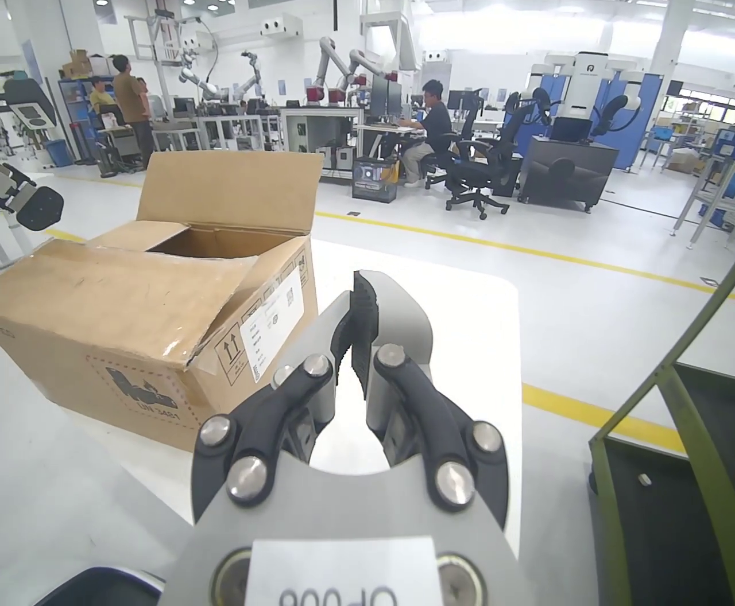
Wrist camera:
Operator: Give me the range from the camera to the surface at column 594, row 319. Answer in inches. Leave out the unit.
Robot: 56.8
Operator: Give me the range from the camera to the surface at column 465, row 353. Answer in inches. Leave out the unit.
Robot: 16.2
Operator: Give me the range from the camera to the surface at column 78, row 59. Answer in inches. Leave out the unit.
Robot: 148.9
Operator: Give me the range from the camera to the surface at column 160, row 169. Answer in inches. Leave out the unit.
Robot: 16.3
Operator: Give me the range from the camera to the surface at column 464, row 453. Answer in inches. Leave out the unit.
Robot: 2.5
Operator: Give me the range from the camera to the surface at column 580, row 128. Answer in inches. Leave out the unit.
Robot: 103.7
